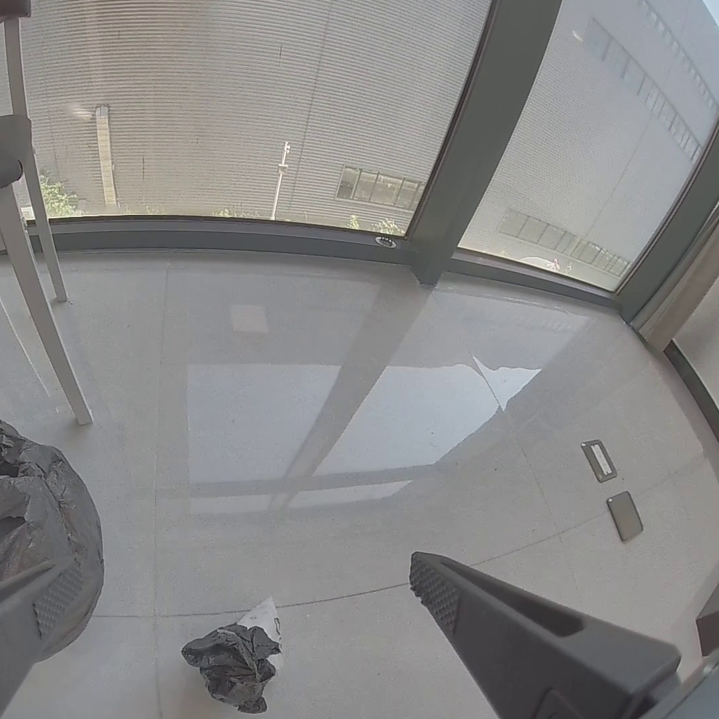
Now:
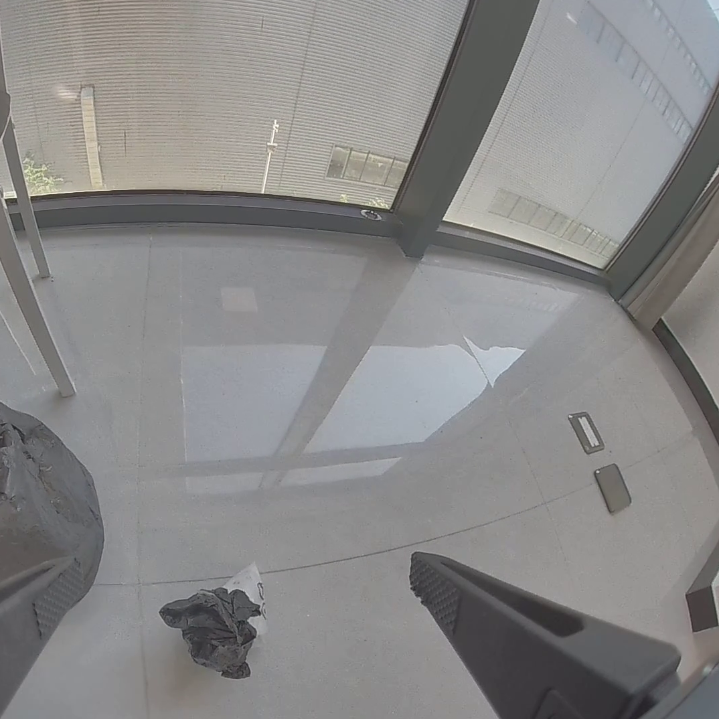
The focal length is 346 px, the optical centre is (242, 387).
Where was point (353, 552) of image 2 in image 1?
[367, 583]
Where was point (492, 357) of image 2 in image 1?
[502, 378]
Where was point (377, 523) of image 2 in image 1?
[391, 553]
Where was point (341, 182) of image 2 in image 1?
[350, 203]
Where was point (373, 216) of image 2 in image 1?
[387, 243]
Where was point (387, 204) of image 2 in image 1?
[401, 229]
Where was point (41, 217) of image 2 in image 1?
[58, 240]
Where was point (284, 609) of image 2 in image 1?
[299, 641]
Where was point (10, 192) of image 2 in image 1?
[29, 214]
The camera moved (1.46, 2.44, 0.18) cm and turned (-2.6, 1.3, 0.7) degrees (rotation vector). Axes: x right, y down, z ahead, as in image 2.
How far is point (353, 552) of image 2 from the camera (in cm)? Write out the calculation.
In image 1: (367, 583)
Lens distortion: too large to triangulate
Depth ≈ 48.8 cm
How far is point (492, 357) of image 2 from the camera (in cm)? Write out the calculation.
In image 1: (502, 378)
Lens distortion: too large to triangulate
Depth ≈ 78.7 cm
